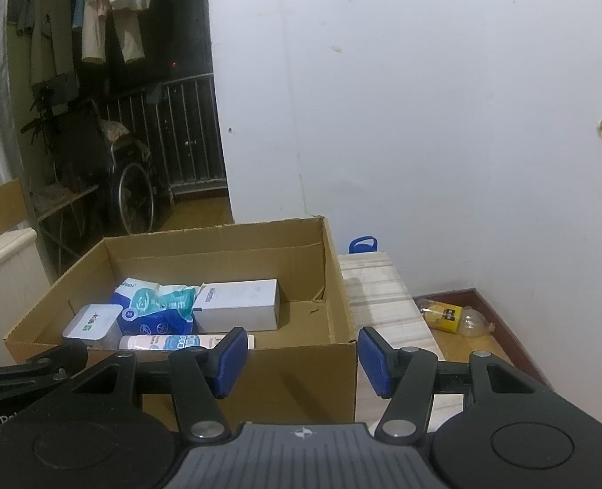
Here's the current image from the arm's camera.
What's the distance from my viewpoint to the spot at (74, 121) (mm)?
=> 1365
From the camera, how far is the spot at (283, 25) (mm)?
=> 678
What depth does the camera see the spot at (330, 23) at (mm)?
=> 663
